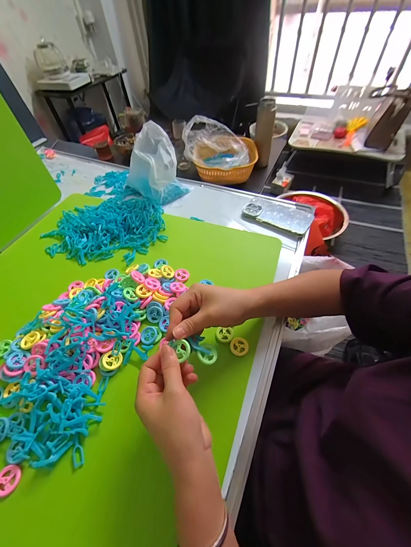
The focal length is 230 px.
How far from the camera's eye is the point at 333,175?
1.425 m

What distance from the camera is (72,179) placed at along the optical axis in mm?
697

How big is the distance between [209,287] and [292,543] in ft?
1.032

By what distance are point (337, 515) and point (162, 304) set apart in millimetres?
338

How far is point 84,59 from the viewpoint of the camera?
1.270 m

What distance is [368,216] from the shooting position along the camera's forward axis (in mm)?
1164

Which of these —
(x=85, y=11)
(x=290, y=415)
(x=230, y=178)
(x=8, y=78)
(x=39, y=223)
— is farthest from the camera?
(x=85, y=11)

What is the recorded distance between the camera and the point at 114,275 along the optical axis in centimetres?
47.8

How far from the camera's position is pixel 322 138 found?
1.214 metres

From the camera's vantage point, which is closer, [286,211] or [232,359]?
[232,359]

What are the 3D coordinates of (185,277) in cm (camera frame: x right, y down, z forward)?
(-4.0, 0.7, 46.8)

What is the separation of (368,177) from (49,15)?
1945mm

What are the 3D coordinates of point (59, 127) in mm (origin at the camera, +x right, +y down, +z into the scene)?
(-853, -853, 1347)

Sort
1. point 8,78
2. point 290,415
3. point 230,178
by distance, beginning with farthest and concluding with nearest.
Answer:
point 8,78
point 230,178
point 290,415

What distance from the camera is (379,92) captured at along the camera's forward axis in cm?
111.6

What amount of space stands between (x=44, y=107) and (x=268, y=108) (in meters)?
1.252

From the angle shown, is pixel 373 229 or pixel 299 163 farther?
pixel 299 163

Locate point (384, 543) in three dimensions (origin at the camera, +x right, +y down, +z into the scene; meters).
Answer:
(0.147, 0.222, 0.189)

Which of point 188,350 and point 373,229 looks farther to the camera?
point 373,229

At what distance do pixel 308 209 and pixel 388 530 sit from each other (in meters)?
0.540

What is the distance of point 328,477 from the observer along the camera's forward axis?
0.260 m

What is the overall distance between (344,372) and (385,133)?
4.530 ft

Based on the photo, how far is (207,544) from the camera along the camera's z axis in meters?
0.201
